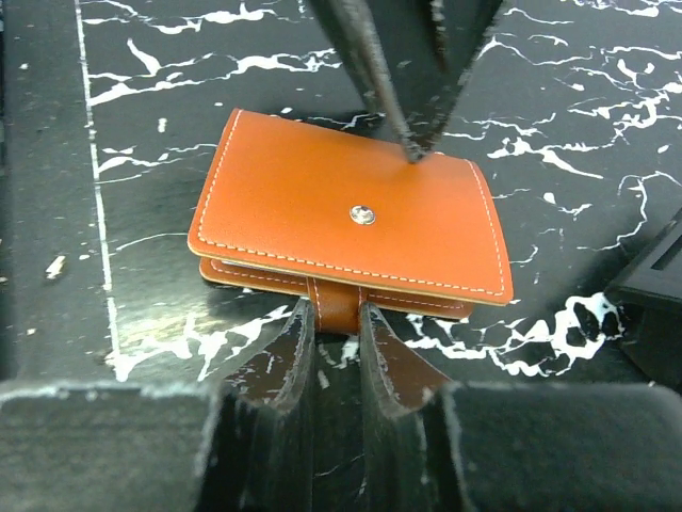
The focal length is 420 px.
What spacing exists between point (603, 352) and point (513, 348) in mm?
43

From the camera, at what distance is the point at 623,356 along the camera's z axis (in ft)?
0.58

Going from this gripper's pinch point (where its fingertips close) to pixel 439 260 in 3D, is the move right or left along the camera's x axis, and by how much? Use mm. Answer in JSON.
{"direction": "right", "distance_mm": 34}

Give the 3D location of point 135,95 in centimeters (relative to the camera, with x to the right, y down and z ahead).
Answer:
(-9.0, -7.1, 17.8)

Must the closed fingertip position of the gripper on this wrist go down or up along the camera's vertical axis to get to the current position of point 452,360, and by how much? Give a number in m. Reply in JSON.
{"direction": "down", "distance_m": 0.019}

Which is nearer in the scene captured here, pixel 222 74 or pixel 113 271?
pixel 113 271

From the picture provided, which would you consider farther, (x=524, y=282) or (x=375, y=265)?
(x=524, y=282)

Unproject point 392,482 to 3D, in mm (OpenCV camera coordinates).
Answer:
(7, 33, 62)

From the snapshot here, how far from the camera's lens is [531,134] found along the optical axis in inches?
8.63

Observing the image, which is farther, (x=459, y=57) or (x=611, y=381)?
(x=611, y=381)

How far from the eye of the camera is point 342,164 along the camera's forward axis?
0.15 m

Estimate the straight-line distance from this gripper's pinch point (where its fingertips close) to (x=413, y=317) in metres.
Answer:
0.03

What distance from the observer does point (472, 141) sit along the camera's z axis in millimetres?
208

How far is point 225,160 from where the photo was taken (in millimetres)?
141

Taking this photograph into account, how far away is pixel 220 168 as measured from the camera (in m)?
0.14

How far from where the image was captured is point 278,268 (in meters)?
0.13

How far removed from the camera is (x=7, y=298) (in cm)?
14.8

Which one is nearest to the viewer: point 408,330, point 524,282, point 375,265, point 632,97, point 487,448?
point 487,448

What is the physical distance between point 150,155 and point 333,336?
10.3cm

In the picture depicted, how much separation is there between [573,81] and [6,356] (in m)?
0.31

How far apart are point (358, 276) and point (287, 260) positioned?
2.3cm

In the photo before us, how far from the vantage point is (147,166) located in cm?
16.5

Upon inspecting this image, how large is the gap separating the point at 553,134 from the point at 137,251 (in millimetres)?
211

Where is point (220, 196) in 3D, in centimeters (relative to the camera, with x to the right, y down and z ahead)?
(-4.0, -2.0, 13.3)

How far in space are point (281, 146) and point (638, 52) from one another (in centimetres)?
26.7

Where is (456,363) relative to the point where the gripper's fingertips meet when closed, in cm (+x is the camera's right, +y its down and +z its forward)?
(4.4, 2.0, 1.0)

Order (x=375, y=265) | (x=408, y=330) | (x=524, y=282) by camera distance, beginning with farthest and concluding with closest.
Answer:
(x=524, y=282), (x=408, y=330), (x=375, y=265)
